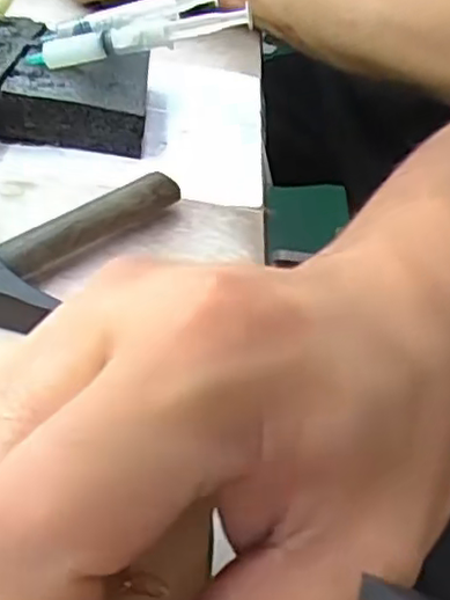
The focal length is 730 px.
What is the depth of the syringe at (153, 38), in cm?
44.8
